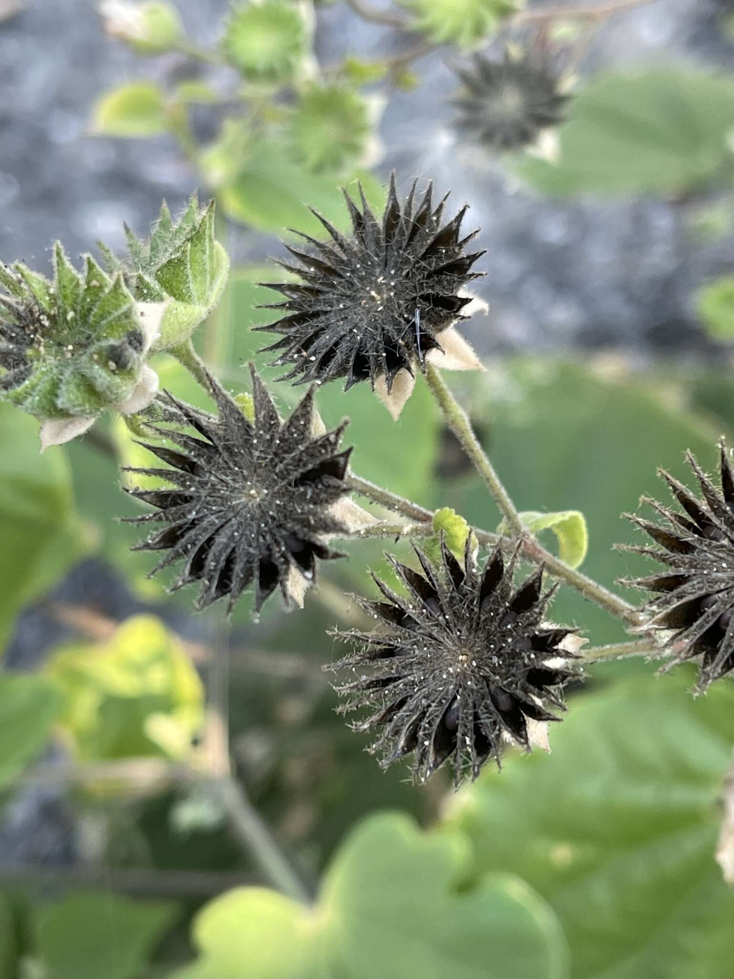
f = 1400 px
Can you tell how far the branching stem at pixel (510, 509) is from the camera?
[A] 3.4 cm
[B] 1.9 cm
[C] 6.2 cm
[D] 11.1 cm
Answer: [D] 11.1 cm
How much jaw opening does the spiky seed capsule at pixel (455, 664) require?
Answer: 1.7 cm.
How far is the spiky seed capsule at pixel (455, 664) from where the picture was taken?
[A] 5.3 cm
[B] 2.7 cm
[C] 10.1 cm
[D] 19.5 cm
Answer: [C] 10.1 cm
